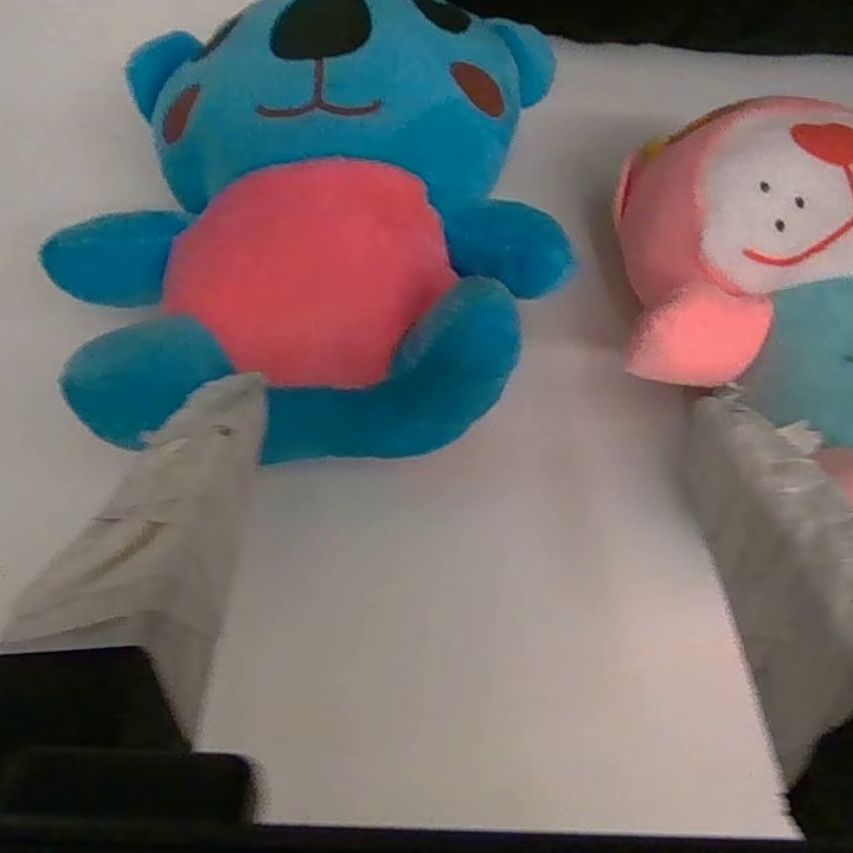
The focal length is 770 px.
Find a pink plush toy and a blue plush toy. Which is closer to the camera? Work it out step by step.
Pink plush toy: pixel (786, 215), depth ≈ 25.0 cm
Blue plush toy: pixel (342, 264), depth ≈ 21.1 cm
Comparison: 21.1 < 25.0
Closer: blue plush toy
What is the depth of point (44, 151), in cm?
30.0
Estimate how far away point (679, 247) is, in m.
0.264
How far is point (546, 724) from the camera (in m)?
0.219
